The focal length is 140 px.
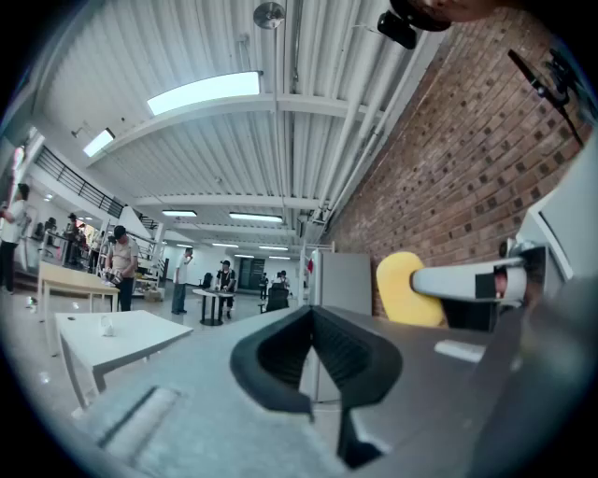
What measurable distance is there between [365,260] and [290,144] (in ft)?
5.057

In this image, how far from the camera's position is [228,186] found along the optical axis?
2.261m

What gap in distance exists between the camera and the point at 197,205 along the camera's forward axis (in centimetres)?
290.6

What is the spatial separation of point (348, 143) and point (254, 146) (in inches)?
43.39

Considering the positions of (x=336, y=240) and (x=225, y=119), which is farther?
(x=336, y=240)

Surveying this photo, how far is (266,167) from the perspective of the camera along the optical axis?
1859 mm

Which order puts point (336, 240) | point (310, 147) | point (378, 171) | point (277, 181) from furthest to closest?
point (336, 240)
point (277, 181)
point (310, 147)
point (378, 171)

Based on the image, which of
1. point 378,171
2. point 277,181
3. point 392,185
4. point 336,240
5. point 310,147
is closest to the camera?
point 392,185

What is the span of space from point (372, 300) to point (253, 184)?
2.350 meters

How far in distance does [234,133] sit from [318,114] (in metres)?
0.950

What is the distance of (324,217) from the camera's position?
2.554 meters

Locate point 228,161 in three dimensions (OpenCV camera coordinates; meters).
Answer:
(-1.066, -1.075, 1.714)

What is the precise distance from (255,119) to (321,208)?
5.048 feet

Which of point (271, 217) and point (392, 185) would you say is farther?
point (271, 217)

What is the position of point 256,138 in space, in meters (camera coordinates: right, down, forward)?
(-0.551, -1.158, 1.397)

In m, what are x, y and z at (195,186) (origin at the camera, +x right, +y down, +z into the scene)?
(-2.044, -0.977, 2.195)

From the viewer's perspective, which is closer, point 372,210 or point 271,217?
point 372,210

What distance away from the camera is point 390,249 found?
102.9 cm

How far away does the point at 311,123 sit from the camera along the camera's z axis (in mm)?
1215

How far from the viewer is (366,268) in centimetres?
120.5

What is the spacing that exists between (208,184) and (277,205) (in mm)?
1344

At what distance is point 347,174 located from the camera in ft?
4.816

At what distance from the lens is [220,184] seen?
2.193m
